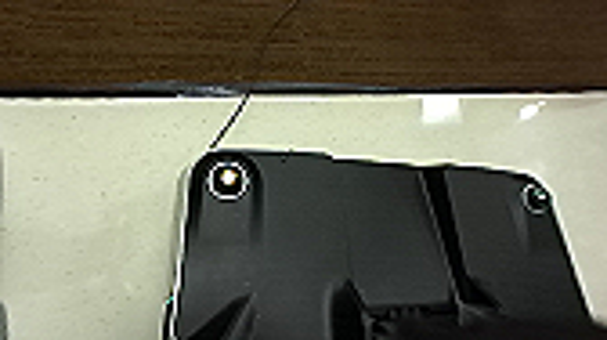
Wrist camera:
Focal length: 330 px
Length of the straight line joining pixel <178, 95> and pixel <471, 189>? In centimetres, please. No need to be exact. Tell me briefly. Around 64 centimetres.
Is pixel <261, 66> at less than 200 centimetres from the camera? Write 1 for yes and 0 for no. 1
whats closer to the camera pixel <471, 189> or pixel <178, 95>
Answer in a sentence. I'd say pixel <471, 189>.
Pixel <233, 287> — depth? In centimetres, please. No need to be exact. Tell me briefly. Maybe 41 centimetres.
